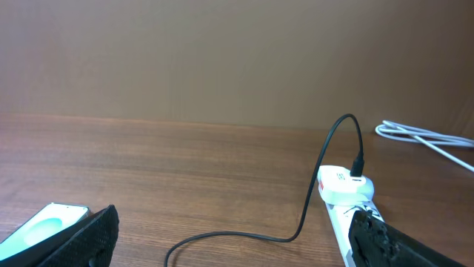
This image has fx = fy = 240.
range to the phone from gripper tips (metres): 0.348
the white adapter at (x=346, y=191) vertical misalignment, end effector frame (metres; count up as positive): -0.138
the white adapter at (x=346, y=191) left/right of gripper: right
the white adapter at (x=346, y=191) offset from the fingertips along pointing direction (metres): 0.194
